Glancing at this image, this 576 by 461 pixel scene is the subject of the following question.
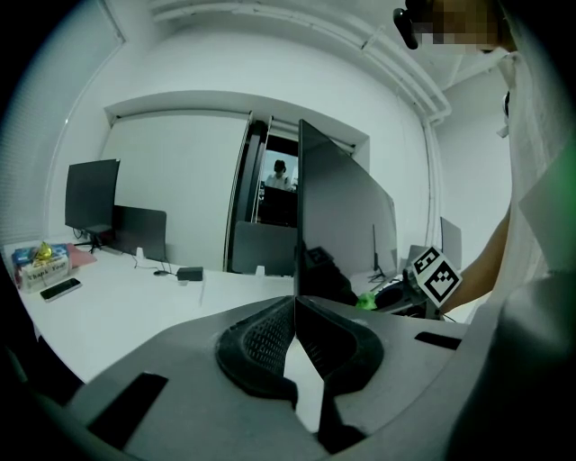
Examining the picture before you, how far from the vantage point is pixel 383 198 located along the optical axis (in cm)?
44.8

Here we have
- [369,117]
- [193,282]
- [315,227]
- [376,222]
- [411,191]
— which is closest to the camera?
[315,227]

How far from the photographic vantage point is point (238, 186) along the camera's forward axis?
848 millimetres

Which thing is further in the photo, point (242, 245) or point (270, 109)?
point (270, 109)

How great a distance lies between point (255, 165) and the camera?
0.87 m

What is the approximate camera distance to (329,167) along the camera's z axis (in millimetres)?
247

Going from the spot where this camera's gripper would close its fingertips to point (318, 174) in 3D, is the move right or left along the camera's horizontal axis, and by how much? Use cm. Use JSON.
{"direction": "right", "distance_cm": 3.8}

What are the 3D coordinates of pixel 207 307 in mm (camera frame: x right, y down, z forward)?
(-241, 224, 325)

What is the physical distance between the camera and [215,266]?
30.14 inches

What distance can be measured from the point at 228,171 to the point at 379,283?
92.0 centimetres

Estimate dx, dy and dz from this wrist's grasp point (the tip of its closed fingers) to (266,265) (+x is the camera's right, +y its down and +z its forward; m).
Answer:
(-0.123, 0.113, 0.513)

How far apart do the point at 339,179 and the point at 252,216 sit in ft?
2.31

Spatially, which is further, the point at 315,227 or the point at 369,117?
the point at 369,117

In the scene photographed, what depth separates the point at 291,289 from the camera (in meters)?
0.52

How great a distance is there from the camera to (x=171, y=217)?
2.196 feet

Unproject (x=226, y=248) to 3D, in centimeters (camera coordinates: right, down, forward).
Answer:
(-40.0, 11.8, 78.8)

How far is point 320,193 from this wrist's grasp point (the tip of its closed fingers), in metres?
0.17

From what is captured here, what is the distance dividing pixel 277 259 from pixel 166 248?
2.330 feet

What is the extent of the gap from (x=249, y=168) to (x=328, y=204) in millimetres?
800

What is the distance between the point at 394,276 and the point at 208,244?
981mm

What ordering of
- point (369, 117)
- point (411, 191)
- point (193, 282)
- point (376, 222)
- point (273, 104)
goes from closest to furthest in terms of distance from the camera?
point (376, 222) → point (193, 282) → point (273, 104) → point (369, 117) → point (411, 191)

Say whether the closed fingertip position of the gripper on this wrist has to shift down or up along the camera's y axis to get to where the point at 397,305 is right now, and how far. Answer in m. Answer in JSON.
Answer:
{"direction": "down", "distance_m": 0.082}

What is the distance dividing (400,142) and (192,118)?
1722mm

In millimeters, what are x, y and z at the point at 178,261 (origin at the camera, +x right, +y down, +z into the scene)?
(-703, 198, 697)

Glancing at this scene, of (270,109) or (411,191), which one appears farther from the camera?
(411,191)

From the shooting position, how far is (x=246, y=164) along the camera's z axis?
0.84m

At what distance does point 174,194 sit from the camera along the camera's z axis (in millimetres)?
664
